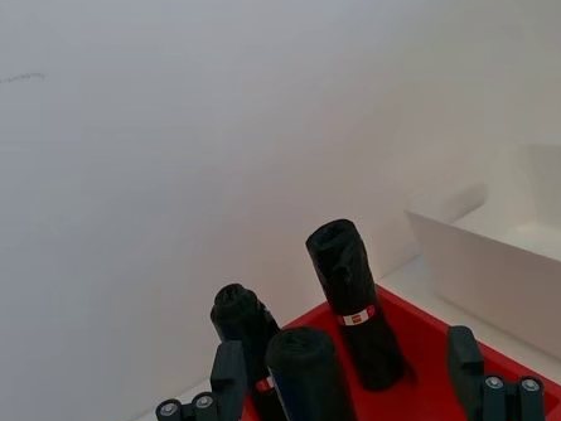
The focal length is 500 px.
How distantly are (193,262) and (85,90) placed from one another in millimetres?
195

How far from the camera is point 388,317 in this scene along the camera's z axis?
0.467 m

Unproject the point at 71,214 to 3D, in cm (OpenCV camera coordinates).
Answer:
(-18.8, 0.3, 46.6)

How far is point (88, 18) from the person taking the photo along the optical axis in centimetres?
43.7

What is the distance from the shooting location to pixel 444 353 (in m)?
0.403

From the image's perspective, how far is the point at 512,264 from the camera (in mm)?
400

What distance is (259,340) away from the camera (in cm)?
36.6

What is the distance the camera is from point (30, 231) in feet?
1.495

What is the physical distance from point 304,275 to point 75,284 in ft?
0.788

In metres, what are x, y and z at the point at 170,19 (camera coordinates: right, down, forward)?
(-0.101, -0.178, 0.463)

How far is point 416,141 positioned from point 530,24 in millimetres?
240

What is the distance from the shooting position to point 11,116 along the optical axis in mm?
431

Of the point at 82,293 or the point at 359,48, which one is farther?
the point at 359,48

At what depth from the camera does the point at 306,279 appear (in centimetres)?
58.4

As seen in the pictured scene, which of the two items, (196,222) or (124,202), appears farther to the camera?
(196,222)

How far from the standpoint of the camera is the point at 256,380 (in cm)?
37.9

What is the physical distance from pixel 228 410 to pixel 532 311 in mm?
338

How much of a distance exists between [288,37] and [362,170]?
17.6 cm

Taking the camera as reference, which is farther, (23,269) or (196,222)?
(196,222)

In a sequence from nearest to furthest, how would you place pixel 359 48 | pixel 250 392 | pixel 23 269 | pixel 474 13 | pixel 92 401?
pixel 250 392 → pixel 23 269 → pixel 92 401 → pixel 359 48 → pixel 474 13

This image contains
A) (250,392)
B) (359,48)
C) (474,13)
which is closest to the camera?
(250,392)

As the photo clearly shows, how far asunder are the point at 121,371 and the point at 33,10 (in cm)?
34.3

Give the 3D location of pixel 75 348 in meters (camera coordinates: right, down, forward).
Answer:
(-0.193, 0.130, 0.493)
